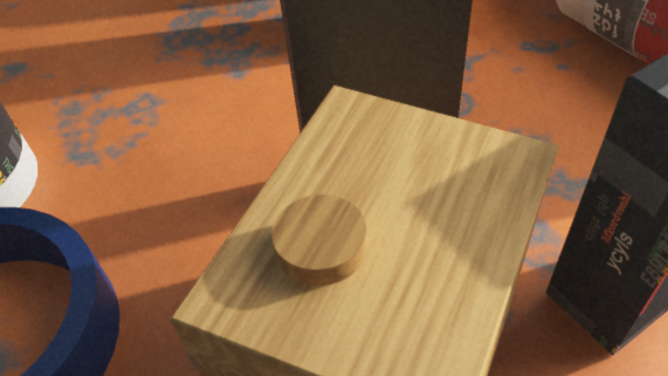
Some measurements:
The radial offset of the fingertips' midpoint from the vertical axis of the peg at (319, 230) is 2.4 inches.
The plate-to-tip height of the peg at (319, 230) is 0.3 inches.
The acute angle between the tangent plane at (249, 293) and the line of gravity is 90°.
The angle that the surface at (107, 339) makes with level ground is 90°.
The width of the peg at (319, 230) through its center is 0.9 inches.
